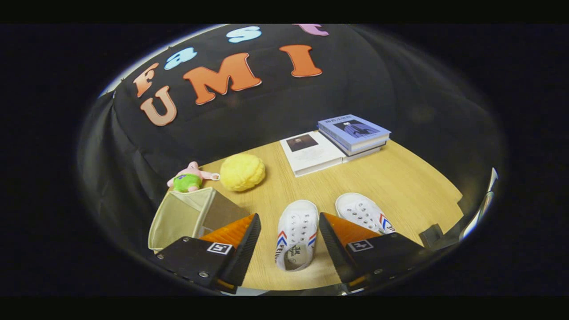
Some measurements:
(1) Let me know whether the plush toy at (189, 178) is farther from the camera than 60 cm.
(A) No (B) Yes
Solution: (A)
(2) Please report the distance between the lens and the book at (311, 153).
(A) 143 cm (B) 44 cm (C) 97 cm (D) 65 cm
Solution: (B)
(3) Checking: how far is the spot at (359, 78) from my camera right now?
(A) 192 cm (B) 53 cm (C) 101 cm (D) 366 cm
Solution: (B)
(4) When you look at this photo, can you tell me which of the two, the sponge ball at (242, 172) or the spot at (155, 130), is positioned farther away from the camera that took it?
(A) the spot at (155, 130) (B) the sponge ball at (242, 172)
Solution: (A)
